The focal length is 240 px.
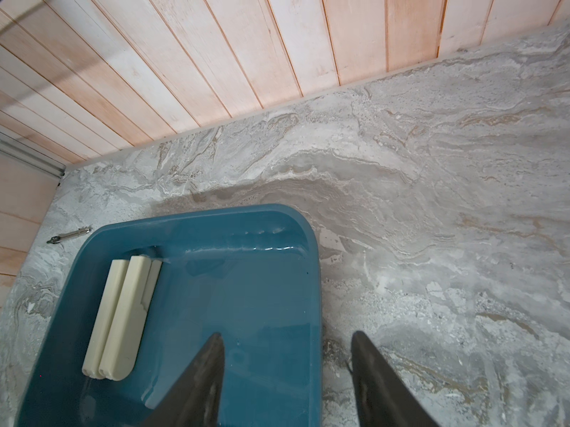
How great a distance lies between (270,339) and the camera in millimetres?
262

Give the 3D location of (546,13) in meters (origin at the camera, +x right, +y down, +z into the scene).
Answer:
(0.310, -0.220, 0.274)

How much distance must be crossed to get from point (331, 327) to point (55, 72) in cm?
58.1

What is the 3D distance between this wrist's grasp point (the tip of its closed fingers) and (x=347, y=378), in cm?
17.0

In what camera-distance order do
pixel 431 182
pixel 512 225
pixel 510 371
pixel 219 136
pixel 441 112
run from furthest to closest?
pixel 219 136 > pixel 441 112 > pixel 431 182 > pixel 512 225 > pixel 510 371

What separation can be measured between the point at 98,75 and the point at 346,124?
42.4 cm

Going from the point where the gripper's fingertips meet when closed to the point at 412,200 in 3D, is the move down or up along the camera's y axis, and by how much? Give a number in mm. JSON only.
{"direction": "up", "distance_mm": 63}

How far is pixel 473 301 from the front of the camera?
0.207 m

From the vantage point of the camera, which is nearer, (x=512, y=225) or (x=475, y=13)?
(x=512, y=225)

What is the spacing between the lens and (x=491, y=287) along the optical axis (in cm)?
20.6

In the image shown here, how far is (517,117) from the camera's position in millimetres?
246

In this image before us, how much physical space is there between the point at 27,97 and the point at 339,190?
619 millimetres

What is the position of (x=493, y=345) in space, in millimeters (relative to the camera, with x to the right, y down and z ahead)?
(171, 100, 193)

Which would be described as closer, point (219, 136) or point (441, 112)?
point (441, 112)

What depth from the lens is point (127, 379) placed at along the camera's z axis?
0.313 metres

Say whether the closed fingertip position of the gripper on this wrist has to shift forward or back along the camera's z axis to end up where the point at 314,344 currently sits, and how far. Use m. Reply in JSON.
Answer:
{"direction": "forward", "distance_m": 0.085}

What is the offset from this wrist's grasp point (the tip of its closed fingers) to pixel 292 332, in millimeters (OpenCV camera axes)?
(6, 68, 159)

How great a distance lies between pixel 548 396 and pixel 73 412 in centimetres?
47.6

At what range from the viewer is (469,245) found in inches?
8.77

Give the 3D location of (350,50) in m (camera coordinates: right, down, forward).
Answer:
(0.092, -0.215, 0.332)

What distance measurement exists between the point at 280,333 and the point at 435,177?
231 millimetres

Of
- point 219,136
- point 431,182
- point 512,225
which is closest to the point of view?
point 512,225

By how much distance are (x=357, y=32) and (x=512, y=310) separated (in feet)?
1.099

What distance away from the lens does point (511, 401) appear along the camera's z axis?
17.9 cm

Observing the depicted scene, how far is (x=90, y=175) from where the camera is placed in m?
0.576

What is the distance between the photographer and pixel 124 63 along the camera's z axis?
15.22 inches

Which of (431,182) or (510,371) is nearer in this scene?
(510,371)
